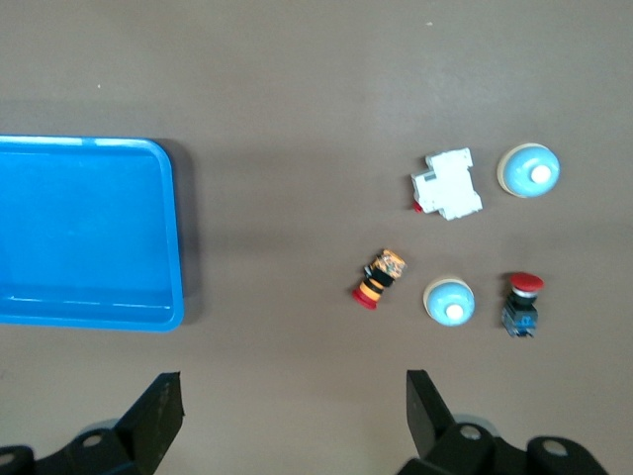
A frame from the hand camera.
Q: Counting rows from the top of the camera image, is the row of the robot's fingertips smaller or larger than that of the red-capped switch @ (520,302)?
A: larger
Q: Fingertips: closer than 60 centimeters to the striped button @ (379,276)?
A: yes
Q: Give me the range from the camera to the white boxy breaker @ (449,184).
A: approx. 44.3 centimeters
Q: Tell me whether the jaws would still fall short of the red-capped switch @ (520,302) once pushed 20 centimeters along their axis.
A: yes
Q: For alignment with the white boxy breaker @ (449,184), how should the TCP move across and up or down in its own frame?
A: 16.5 centimeters to the right; 9.0 centimeters up
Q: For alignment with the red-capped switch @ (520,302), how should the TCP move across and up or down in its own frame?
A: 26.9 centimeters to the right; 5.7 centimeters down
